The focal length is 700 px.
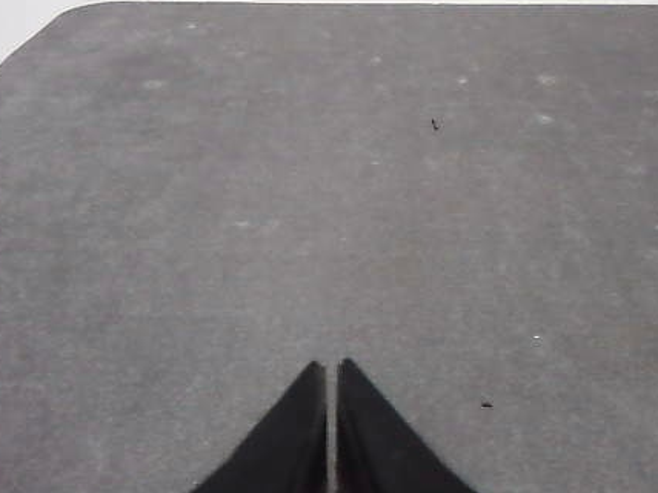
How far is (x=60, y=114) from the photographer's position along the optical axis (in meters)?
0.481

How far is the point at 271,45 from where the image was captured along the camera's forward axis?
23.34 inches

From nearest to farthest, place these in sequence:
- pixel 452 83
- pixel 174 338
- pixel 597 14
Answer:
pixel 174 338 → pixel 452 83 → pixel 597 14

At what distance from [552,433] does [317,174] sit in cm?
21.0

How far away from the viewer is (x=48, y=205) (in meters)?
0.387

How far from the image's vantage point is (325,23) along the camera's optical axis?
63.8cm

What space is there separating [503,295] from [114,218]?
206 mm

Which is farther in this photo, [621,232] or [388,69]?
[388,69]

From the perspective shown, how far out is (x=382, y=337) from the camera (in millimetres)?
301

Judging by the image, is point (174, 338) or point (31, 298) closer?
point (174, 338)

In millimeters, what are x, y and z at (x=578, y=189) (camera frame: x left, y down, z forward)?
(-143, -33, 397)

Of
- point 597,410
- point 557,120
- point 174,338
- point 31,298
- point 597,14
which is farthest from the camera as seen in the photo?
point 597,14

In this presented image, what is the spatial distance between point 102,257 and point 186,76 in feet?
0.769

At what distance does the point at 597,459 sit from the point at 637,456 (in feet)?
0.047

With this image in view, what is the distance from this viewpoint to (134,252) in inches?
13.81

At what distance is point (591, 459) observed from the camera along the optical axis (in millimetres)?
250

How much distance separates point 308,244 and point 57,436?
14.8 centimetres

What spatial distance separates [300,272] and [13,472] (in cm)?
14.7

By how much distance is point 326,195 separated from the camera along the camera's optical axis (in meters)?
0.394

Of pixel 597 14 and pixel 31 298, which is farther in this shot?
pixel 597 14

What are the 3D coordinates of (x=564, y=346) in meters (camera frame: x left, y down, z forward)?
(-0.099, 0.042, 0.296)

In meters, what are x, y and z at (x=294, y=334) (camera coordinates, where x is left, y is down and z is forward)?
(0.015, 0.038, 0.302)

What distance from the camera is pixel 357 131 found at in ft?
1.505
